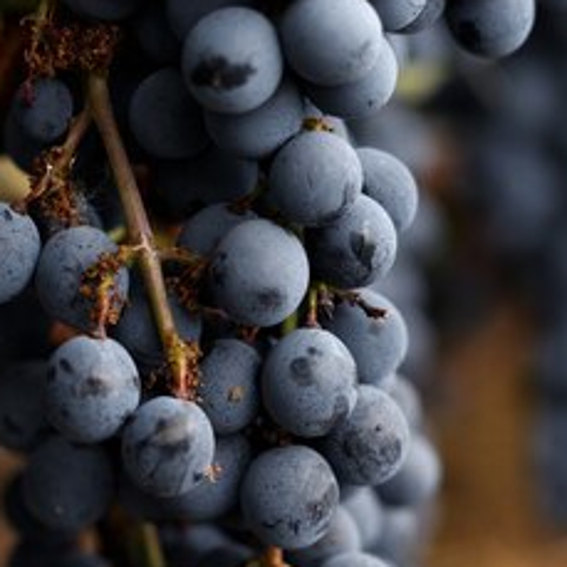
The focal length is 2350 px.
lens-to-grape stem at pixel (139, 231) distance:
12.6 inches.
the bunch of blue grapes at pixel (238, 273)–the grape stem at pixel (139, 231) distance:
0.6 inches.
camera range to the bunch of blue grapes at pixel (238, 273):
12.3 inches.
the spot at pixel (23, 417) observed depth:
13.8 inches.
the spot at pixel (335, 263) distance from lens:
12.7 inches.
